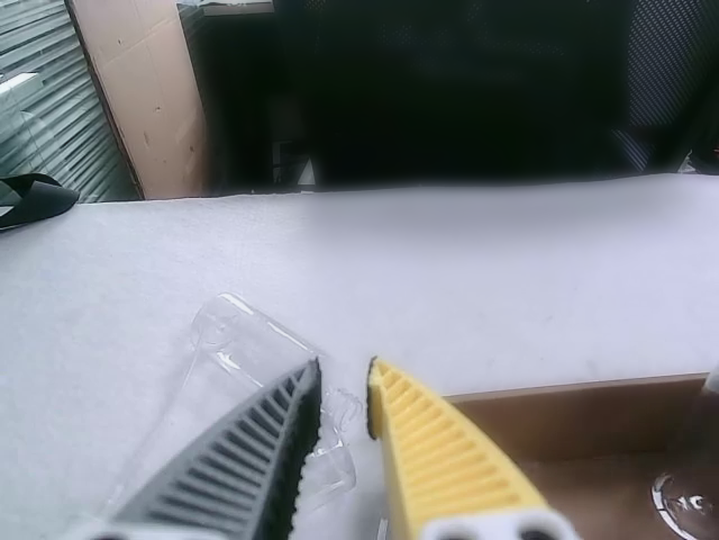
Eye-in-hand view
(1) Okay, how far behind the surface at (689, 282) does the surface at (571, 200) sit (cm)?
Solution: 9.0 cm
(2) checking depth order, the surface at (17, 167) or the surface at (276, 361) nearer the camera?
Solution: the surface at (276, 361)
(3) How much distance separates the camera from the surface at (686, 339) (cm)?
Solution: 30.7 cm
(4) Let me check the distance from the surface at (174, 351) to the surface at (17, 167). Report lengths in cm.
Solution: 64.5 cm
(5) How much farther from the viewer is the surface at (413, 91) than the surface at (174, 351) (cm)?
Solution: 18.2 cm
